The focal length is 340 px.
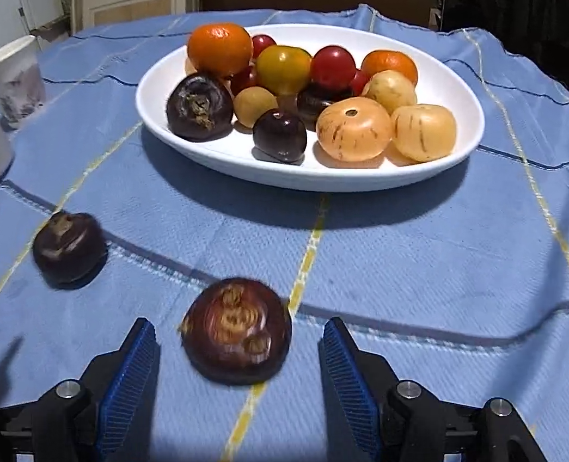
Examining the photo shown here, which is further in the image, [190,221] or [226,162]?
[190,221]

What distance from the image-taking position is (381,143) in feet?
0.576

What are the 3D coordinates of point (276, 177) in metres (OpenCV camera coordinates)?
(-0.004, -0.025, 0.155)

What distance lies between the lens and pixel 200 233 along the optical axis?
16.9 centimetres

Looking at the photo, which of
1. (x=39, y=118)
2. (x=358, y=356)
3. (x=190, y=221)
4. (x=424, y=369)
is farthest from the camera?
(x=39, y=118)

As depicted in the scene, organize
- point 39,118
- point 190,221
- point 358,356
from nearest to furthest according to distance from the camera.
point 358,356 → point 190,221 → point 39,118

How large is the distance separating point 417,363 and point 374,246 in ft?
0.206

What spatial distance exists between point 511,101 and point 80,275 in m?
0.424

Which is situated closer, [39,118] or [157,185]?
[157,185]

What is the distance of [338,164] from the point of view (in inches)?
7.55

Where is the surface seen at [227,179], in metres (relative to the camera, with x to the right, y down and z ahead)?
(-0.033, -0.031, 0.195)

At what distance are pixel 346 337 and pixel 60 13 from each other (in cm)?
172.5

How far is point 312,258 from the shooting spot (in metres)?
0.161

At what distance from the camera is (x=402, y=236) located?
0.558ft

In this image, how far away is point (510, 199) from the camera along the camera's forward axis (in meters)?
0.194

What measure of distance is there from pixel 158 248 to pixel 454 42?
18.66 inches

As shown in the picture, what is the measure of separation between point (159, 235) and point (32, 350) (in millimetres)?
91

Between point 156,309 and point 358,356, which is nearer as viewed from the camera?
point 358,356

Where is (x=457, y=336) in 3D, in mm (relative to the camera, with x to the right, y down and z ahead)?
(81, 47, 135)

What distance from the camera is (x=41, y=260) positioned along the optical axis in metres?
0.131

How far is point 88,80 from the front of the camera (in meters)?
0.310

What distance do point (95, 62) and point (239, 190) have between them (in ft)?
1.118

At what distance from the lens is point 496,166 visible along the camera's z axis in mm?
216
